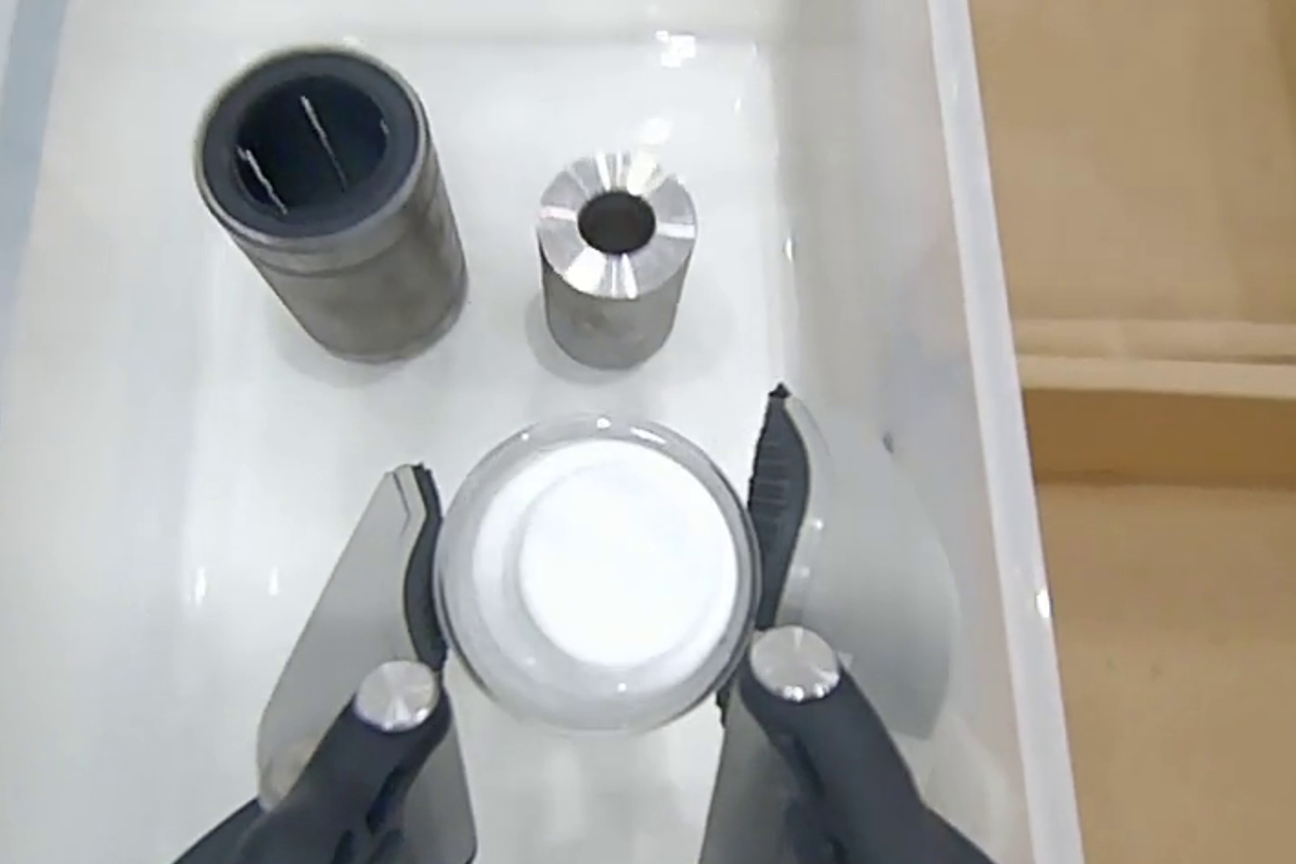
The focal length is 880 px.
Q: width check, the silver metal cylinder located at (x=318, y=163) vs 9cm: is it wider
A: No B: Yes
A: A
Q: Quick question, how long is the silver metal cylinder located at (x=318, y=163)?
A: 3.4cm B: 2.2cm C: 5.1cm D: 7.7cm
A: D
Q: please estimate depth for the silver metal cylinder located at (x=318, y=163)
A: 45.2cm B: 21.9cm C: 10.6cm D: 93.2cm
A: B
